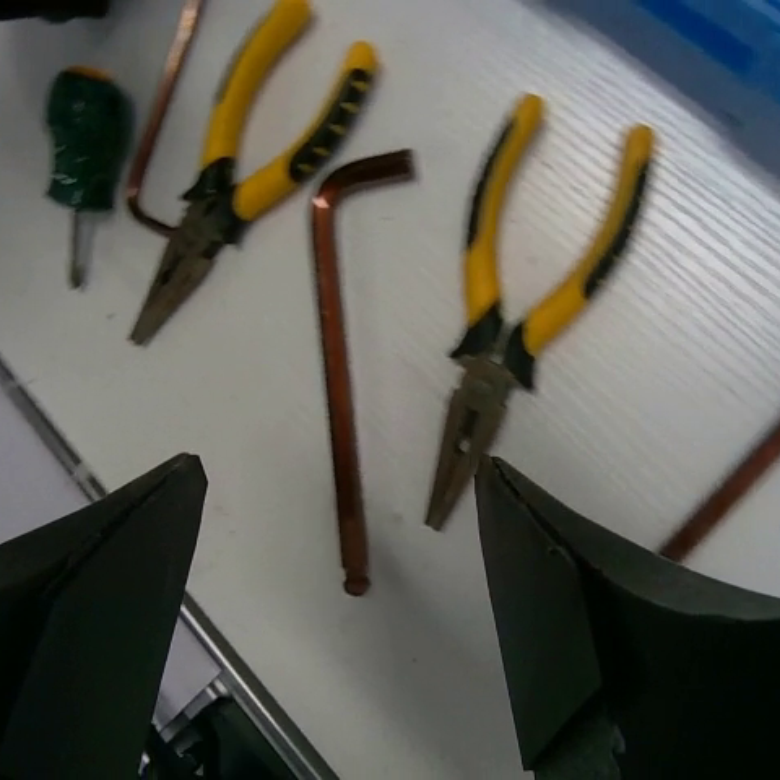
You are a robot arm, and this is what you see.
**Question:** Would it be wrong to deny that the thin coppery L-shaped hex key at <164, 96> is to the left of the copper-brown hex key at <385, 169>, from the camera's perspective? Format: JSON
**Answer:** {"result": "yes"}

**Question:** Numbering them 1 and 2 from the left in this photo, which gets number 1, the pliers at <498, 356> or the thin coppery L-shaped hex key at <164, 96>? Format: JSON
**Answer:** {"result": "the thin coppery L-shaped hex key"}

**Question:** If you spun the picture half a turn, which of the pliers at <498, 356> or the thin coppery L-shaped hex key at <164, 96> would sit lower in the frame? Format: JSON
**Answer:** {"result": "the thin coppery L-shaped hex key"}

